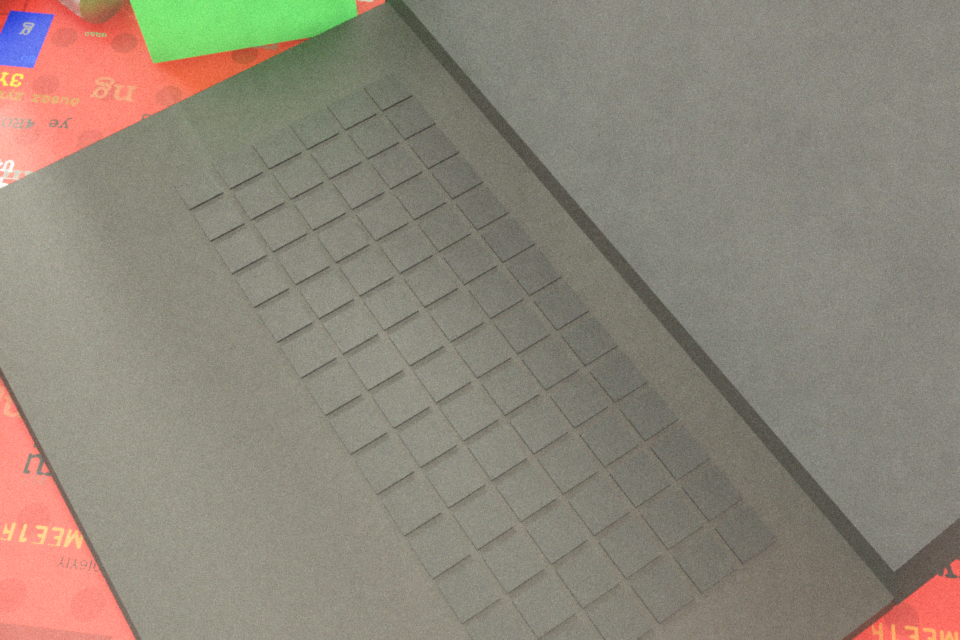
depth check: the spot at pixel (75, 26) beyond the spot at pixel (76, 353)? Yes.
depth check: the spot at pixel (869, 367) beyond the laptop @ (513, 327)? No.
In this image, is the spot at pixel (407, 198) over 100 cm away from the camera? No.
